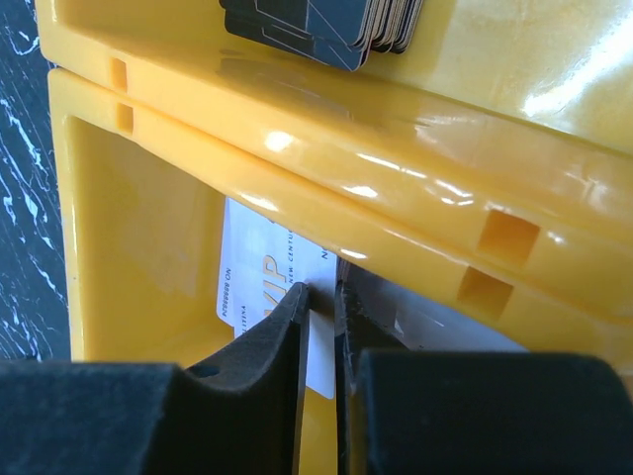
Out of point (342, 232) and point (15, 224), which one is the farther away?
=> point (15, 224)
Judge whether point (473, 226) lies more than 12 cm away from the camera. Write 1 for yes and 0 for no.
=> 0
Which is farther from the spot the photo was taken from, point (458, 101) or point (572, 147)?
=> point (458, 101)
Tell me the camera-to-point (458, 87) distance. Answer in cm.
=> approx. 12.7 cm
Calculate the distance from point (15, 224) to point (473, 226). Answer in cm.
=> approx. 40.8 cm
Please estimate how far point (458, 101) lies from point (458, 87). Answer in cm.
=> approx. 0.4 cm
